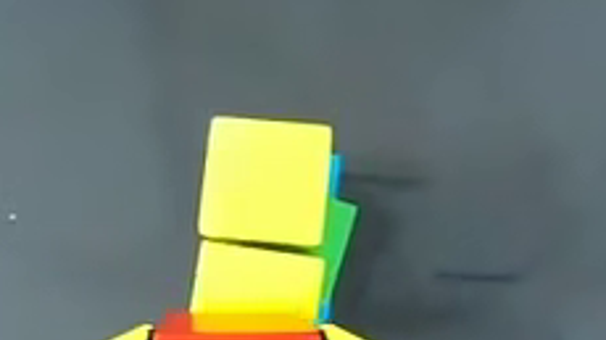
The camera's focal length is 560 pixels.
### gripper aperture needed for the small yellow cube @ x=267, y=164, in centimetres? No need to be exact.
3 cm

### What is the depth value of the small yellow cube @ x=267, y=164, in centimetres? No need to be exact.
14 cm

